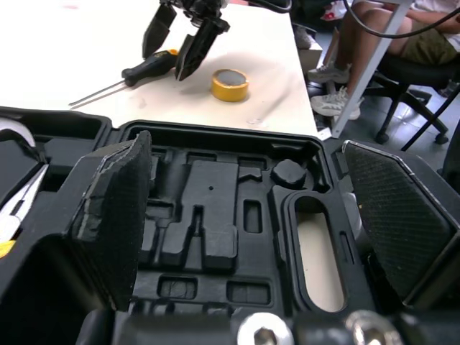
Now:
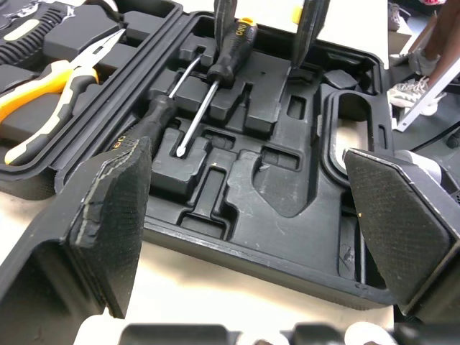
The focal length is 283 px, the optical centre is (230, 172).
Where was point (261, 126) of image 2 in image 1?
[222, 264]
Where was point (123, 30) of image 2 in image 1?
[46, 168]
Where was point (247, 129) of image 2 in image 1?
[208, 269]
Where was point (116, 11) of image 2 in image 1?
[32, 145]
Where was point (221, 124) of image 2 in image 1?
[177, 269]
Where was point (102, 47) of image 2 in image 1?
[22, 201]
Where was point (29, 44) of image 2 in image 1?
out of view
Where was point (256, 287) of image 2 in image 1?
out of view
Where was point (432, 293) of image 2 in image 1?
on the gripper
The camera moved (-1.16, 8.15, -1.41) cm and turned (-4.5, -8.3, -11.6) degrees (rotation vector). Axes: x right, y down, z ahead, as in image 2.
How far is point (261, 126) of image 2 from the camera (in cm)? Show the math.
In image 1: (222, 264)
Lens distortion: small
Corrected for the turn = (222, 264) rotated by (4.5, 8.3, 11.6) degrees = (247, 241)
Shift in y = 241 - 126 = 115 px
Pixels from centre = 241 - 172 = 69 px
Depth = (focal length * move down - pixels from centre * move ahead) / shift = (283 * 8.15 - 69 * (-1.41)) / 115 = (2306.45 - (-97.29)) / 115 = 2403.74 / 115 = 20.9 cm
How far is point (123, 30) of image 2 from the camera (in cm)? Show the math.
In image 1: (46, 168)
Lens distortion: small
Corrected for the turn = (46, 168) rotated by (4.5, 8.3, 11.6) degrees = (104, 116)
Shift in y = 116 - 30 = 86 px
Pixels from centre = 116 - 172 = -56 px
Depth = (focal length * move down - pixels from centre * move ahead) / shift = (283 * 8.15 - (-56) * (-1.41)) / 86 = (2306.45 - 78.96) / 86 = 2227.49 / 86 = 25.9 cm
